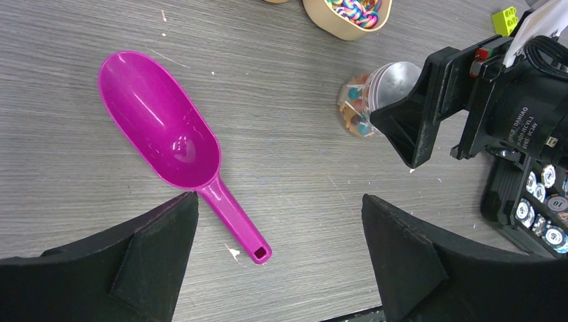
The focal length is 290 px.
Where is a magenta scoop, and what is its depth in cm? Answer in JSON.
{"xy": [161, 121], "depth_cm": 24.2}
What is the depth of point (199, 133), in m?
0.257
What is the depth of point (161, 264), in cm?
10.4
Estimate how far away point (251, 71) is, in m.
0.312
